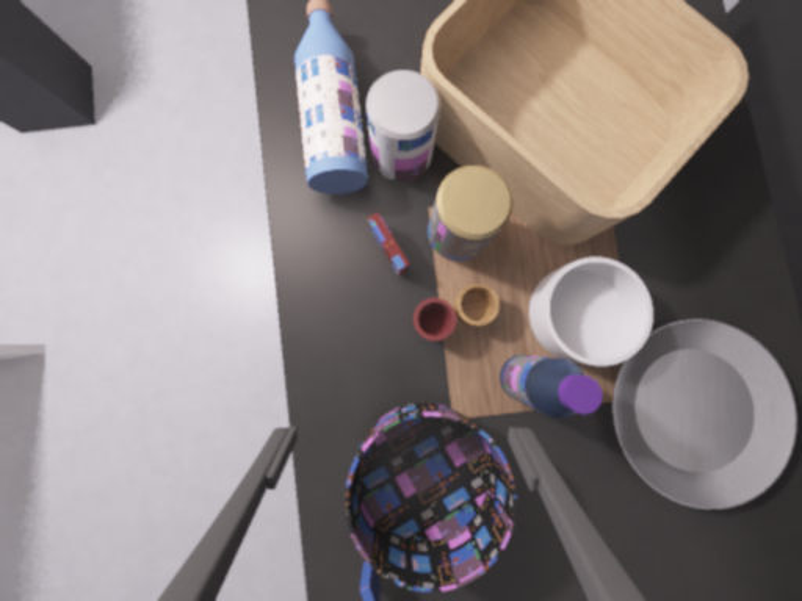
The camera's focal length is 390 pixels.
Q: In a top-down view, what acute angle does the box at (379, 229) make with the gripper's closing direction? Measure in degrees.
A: Approximately 58 deg.
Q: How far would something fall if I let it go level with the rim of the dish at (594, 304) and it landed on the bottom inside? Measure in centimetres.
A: Approximately 4.6 cm.
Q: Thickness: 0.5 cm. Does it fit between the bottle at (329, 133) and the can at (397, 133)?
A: Yes.
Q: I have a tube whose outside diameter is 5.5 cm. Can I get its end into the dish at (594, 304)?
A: Yes.
